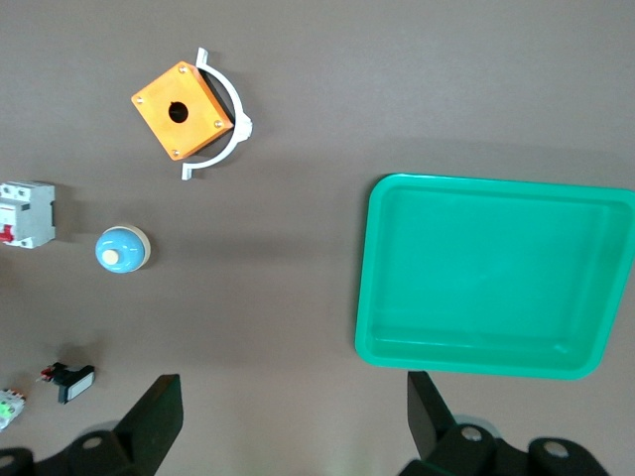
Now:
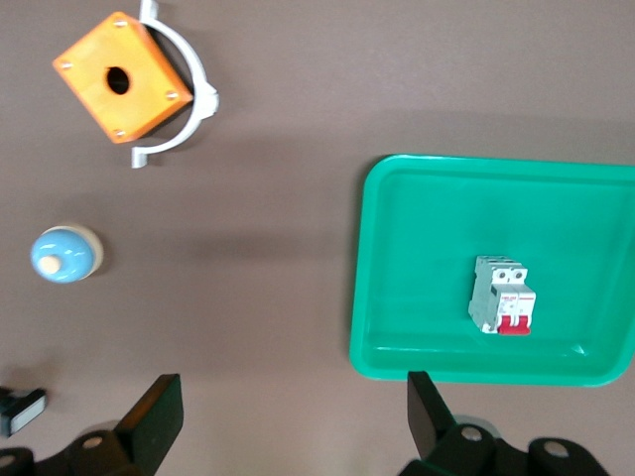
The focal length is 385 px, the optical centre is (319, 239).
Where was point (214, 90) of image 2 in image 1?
[249, 119]
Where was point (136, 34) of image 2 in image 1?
[194, 77]
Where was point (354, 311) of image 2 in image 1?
[360, 306]
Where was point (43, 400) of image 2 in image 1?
[92, 375]
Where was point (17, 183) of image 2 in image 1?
[87, 191]
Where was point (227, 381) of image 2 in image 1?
[249, 365]
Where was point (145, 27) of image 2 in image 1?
[199, 70]
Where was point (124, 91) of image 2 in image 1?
[182, 121]
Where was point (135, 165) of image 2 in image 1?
[183, 177]
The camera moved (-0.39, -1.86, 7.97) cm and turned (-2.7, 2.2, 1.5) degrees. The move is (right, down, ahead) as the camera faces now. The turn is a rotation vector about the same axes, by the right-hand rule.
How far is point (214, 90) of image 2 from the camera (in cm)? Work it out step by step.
Match in image 1: (249, 119)
Lens distortion: small
With the camera's turn undone = (249, 119) rotated by (2.7, -2.2, -1.5) degrees = (229, 100)
Parallax in x = 229 − 214 = 15 px
Pixels from centre = 229 − 319 = -90 px
Depth = (focal length × move right − pixels from centre × move ahead) / parallax = (385 × (-0.39) − (-90) × 7.97) / 15 = (-150.15 − (-717.3)) / 15 = 567.15 / 15 = 37.8 cm
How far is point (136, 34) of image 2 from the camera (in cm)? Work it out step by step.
Match in image 1: (194, 77)
Lens distortion: small
With the camera's turn undone = (194, 77) rotated by (2.7, -2.2, -1.5) degrees = (170, 56)
Parallax in x = 170 − 136 = 34 px
Pixels from centre = 170 − 319 = -149 px
Depth = (focal length × move right − pixels from centre × move ahead) / parallax = (385 × (-0.39) − (-149) × 7.97) / 34 = (-150.15 − (-1187.53)) / 34 = 1037.38 / 34 = 30.5 cm
